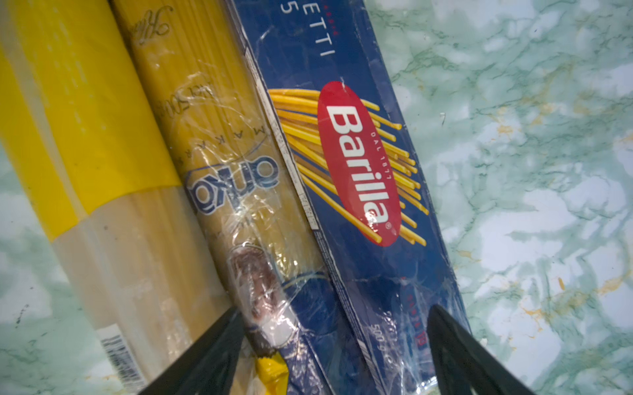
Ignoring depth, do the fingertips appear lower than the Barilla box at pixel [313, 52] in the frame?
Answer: yes
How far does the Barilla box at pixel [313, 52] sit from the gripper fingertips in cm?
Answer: 11.8 cm
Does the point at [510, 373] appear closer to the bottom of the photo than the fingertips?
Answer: yes
